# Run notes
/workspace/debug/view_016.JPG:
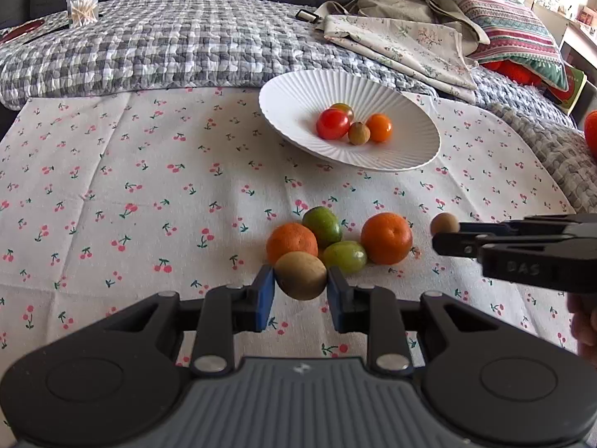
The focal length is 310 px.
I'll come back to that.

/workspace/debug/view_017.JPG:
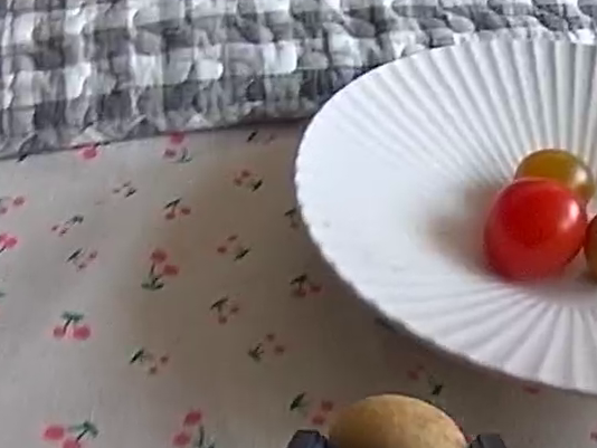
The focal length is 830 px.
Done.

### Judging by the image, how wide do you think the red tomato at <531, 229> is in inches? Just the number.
1.4

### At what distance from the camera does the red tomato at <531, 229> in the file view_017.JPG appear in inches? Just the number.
11.6

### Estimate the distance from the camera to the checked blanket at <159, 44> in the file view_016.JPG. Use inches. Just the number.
14.9

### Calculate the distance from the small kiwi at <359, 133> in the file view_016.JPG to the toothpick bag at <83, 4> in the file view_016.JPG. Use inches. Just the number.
23.1

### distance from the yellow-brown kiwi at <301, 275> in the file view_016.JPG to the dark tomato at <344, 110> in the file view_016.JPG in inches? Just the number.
10.8

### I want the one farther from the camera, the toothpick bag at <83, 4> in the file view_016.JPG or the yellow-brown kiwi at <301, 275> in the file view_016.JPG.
toothpick bag

